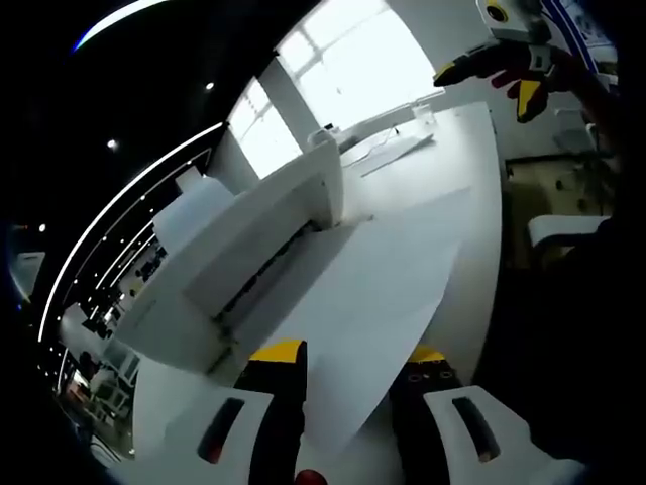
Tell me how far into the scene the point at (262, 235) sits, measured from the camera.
0.30 m.

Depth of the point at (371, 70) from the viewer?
1.76 m.

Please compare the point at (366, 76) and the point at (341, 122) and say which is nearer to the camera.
The point at (366, 76).

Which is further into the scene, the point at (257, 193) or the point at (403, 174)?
The point at (403, 174).

